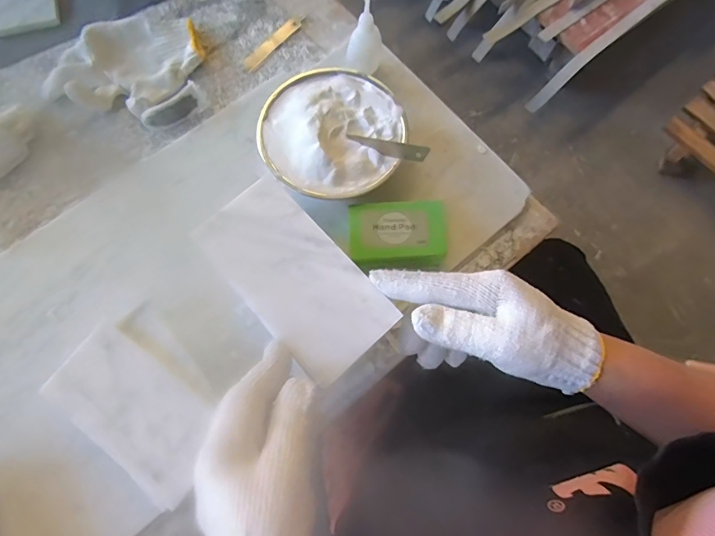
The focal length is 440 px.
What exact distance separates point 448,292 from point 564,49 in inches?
58.54

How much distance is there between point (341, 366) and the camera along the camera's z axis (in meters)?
0.31

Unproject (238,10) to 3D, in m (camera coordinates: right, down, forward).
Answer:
(-0.147, -0.318, 0.543)

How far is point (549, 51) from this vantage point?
4.835 ft

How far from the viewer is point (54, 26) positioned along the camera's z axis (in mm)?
528

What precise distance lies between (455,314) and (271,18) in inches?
17.93

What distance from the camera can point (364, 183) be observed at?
43.9 centimetres

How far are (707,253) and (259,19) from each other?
1585mm

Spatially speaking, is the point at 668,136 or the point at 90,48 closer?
the point at 90,48

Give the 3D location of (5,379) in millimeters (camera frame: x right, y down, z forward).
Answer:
(-329, 104, 411)

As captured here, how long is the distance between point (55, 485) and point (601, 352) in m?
0.46

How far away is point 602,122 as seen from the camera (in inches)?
61.33

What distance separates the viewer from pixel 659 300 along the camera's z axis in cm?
142.1

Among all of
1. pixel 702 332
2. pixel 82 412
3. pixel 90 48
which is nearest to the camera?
pixel 82 412

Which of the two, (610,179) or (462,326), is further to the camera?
(610,179)

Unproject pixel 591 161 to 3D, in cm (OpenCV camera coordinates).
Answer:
(81.8, -37.3, 153.8)

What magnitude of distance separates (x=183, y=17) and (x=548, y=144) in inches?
53.33

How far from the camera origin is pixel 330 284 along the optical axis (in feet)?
1.08

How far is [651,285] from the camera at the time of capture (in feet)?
4.69

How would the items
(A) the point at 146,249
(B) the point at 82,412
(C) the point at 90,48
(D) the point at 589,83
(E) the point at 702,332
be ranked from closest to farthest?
(B) the point at 82,412
(A) the point at 146,249
(C) the point at 90,48
(E) the point at 702,332
(D) the point at 589,83

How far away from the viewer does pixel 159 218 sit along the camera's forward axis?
44.2 centimetres

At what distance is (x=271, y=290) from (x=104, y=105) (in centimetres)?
34.1

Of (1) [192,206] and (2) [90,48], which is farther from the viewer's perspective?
(2) [90,48]
